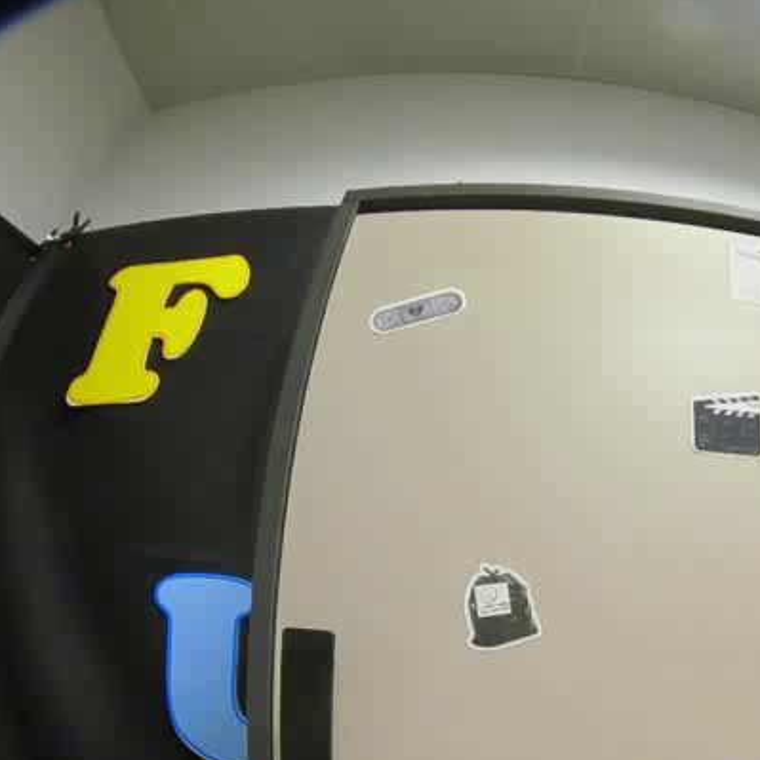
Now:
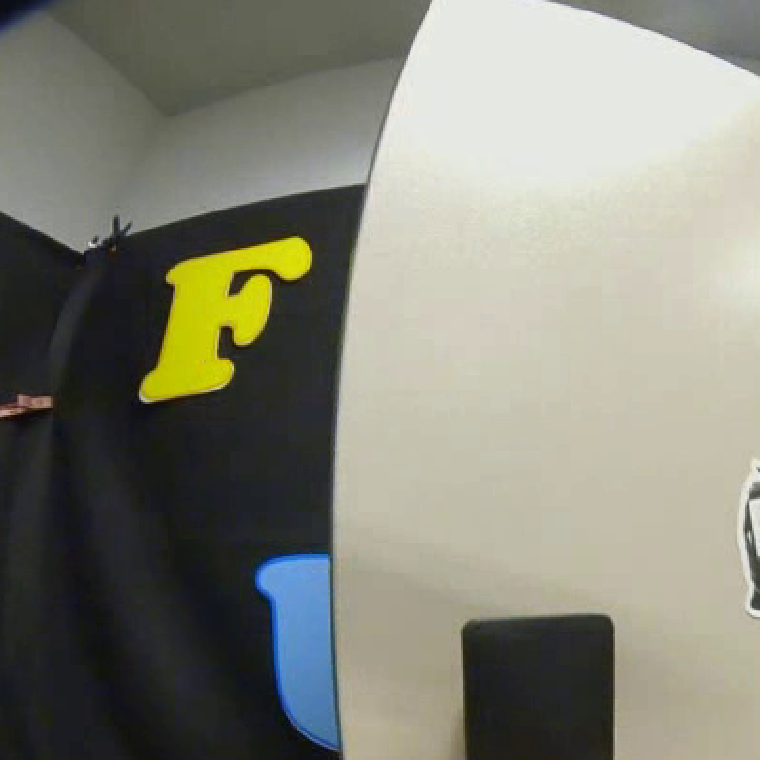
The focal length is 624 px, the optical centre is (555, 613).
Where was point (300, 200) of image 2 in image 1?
[251, 217]
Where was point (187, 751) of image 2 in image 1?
[76, 753]
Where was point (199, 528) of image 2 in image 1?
[105, 535]
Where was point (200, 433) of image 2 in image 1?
[121, 442]
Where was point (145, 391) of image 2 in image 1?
[73, 394]
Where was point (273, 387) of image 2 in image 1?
[191, 404]
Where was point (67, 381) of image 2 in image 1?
[1, 374]
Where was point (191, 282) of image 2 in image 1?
[133, 289]
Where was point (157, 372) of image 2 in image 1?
[86, 376]
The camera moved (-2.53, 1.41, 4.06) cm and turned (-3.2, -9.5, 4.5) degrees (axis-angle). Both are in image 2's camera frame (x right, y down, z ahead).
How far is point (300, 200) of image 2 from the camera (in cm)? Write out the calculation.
Same point in image 1: (251, 217)
Lens distortion: too large to triangulate
Depth ≈ 69.7 cm
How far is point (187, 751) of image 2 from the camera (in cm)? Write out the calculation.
Same point in image 1: (76, 753)
Lens distortion: too large to triangulate
Depth ≈ 74.6 cm
